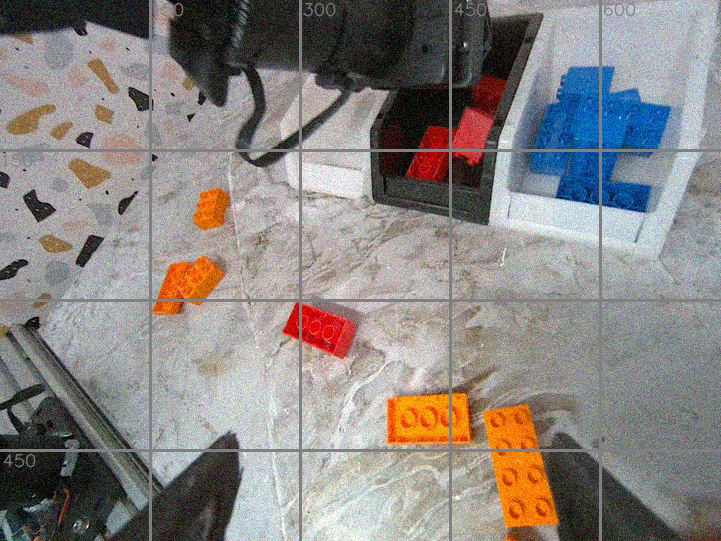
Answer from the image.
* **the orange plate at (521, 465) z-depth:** 21.1 cm
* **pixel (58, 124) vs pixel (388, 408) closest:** pixel (388, 408)
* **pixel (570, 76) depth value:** 29.1 cm
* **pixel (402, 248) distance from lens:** 34.0 cm
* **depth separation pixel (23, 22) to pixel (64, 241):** 51.8 cm
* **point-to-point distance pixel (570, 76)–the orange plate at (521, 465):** 31.5 cm
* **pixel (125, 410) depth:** 41.8 cm
